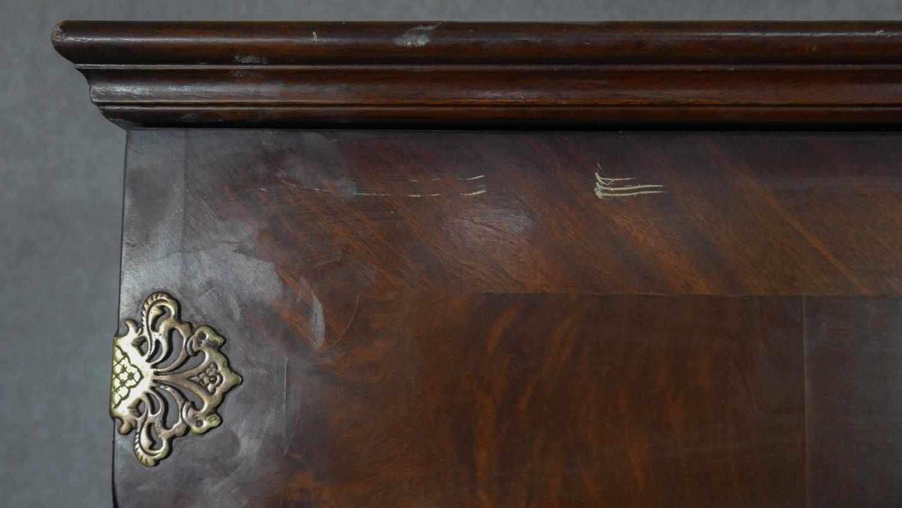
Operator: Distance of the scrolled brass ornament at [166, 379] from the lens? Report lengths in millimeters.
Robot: 444 mm
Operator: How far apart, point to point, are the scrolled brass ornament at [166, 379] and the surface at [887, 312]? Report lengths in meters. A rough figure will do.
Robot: 0.32 m
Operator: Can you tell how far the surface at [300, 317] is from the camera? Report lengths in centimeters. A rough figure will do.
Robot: 45 cm
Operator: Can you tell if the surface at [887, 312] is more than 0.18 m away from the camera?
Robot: Yes
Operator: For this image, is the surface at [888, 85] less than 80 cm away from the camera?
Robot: Yes
